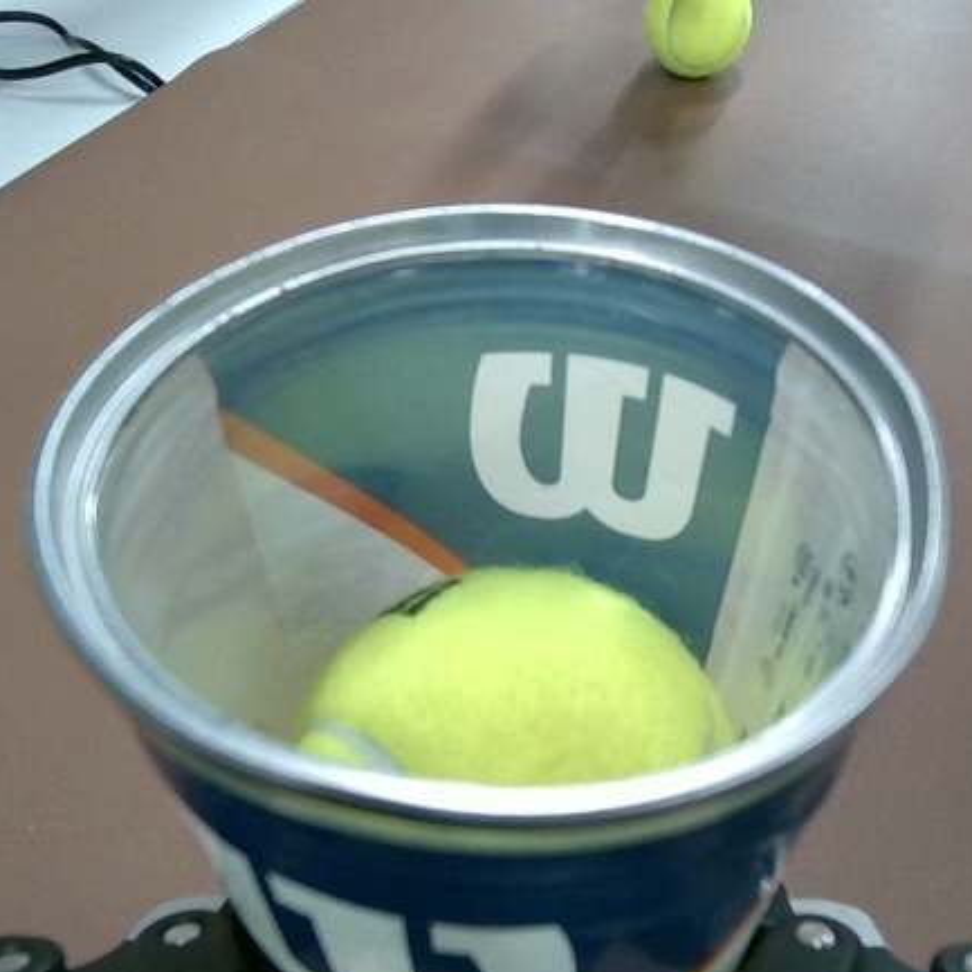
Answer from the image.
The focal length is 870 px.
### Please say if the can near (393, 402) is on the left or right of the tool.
left

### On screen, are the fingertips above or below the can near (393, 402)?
below

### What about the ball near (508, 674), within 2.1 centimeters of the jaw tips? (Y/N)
N

